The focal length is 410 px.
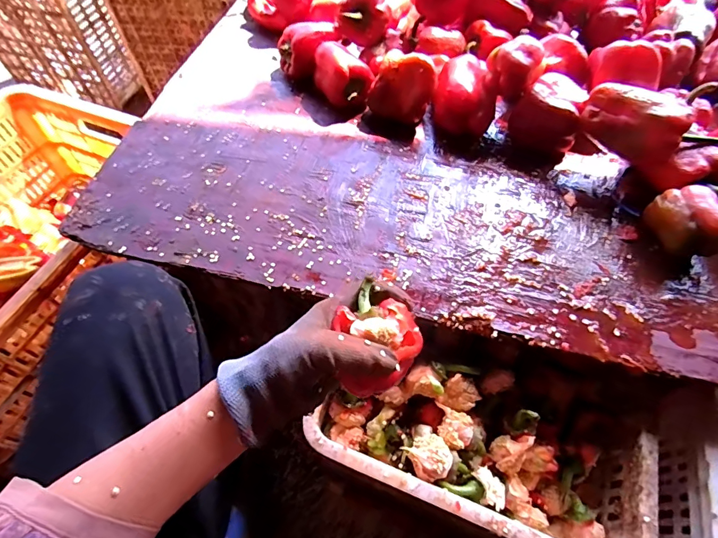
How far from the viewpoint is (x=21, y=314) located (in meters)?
0.502

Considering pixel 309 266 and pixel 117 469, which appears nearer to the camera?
pixel 117 469

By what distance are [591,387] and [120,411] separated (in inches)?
21.03

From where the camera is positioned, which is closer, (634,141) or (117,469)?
(117,469)

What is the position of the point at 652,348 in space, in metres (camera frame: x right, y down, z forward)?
(0.300, 0.081, 0.424)

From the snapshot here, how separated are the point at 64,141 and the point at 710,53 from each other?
1.131m

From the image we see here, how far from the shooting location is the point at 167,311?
0.392m

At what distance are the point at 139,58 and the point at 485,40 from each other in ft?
2.807

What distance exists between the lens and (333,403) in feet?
1.601

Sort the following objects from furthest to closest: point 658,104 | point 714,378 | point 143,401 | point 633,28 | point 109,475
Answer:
point 633,28 → point 658,104 → point 714,378 → point 143,401 → point 109,475

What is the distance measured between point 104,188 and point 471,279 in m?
0.460

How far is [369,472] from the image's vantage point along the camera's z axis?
41.2 cm

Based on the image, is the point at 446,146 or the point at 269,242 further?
the point at 446,146

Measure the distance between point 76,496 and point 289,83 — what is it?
1.922ft

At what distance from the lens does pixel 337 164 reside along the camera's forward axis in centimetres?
54.8

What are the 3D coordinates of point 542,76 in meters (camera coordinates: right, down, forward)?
(0.237, -0.249, 0.536)

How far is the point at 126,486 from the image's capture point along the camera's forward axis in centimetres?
27.6

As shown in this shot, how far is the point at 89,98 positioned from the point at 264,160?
34.95 inches

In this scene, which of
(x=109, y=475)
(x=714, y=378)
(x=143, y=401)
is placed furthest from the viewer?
(x=714, y=378)

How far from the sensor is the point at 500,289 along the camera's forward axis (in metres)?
0.453

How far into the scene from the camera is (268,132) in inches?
22.95

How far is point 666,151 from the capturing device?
469mm

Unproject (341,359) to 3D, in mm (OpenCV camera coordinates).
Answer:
(-12, 64, 293)
